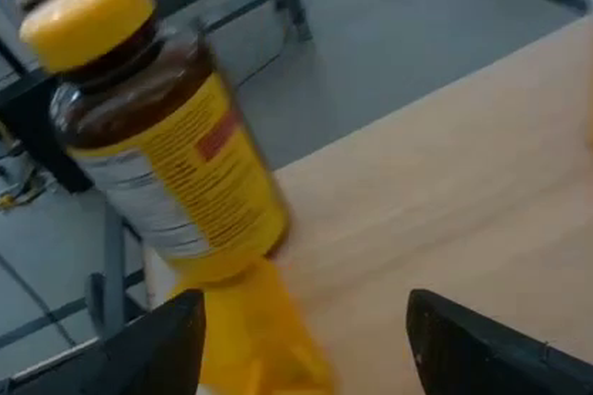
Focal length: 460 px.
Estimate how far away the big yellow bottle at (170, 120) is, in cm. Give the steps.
Actual size ≈ 6.5 cm
Opposite edges: (80, 164), (228, 92)
Apparent size = √((228 − 80)² + (164 − 92)²) = 165 px
Distance from the camera = focal length × actual size ÷ apparent size = 460 × 6.5 ÷ 165 = 18.1 cm
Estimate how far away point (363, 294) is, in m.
0.20
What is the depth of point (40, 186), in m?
2.76
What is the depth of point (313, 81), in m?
2.36
